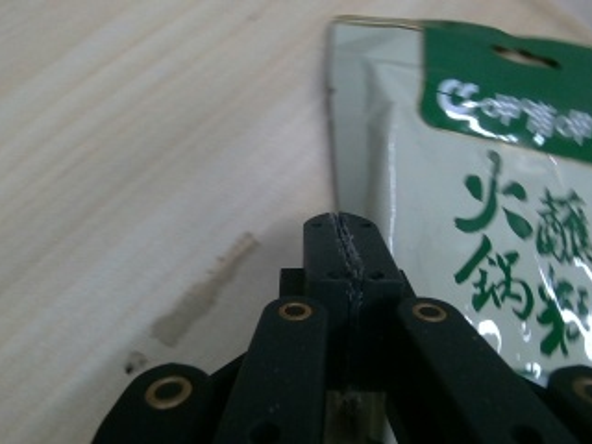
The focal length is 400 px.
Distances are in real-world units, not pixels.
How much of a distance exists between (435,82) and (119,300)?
0.111m

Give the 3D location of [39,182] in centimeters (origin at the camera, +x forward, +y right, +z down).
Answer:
(12.2, -7.8, -1.2)

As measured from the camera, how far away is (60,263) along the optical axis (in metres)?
0.116

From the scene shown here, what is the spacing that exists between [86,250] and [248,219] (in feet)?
0.157

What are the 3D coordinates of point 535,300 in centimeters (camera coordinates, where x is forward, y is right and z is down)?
(9.9, 6.0, 2.0)

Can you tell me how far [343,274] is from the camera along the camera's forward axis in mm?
79

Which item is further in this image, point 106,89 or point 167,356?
point 106,89

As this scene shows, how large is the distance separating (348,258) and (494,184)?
0.176 feet

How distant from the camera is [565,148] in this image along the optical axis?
0.115 meters

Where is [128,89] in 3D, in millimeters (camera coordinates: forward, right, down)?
(130, -54, -43)

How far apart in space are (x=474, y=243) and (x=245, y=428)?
0.080m

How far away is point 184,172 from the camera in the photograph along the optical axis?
123 mm

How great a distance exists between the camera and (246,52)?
0.135m

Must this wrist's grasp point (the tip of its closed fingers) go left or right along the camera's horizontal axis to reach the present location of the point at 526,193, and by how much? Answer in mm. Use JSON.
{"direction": "right", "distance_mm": 52}

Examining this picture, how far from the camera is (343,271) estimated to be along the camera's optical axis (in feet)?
0.263

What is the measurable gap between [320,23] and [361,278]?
101mm

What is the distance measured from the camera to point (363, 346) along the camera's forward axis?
7.9 cm

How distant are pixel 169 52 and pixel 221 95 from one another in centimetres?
2.4

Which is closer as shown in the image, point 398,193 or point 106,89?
point 398,193

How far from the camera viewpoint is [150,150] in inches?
4.91

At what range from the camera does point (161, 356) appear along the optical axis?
0.360ft

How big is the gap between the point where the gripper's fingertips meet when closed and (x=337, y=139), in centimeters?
3.1

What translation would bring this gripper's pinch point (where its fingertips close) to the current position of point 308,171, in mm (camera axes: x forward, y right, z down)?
(7, -8, -23)

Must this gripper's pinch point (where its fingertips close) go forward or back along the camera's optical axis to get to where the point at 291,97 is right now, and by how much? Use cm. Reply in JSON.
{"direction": "forward", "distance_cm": 1.9}
